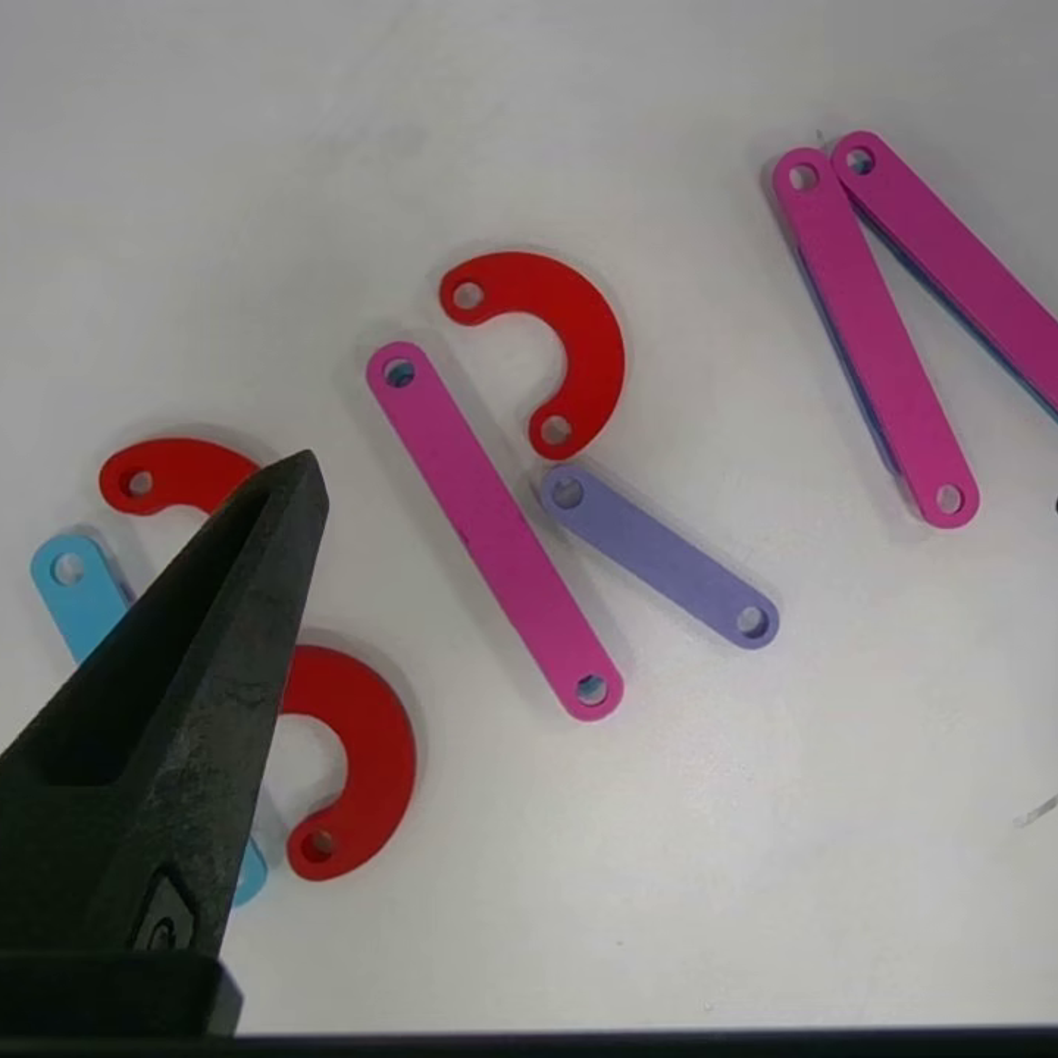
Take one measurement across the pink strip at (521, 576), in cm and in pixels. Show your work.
True size ≈ 13.1 cm
Edges: (382, 347), (605, 714)
Size in pixels = √((605 − 382)² + (714 − 347)²) = 429 px
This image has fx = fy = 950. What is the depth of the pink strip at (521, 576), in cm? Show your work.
Distance from the camera = focal length × true size ÷ size in pixels = 950 × 13.1 ÷ 429 = 29.0 cm
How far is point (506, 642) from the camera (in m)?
0.298
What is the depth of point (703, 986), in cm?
30.0
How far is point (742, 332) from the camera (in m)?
0.308
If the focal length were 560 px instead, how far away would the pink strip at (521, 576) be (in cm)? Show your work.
Distance from the camera = focal length × true size ÷ size in pixels = 560 × 13.1 ÷ 429 = 17.1 cm
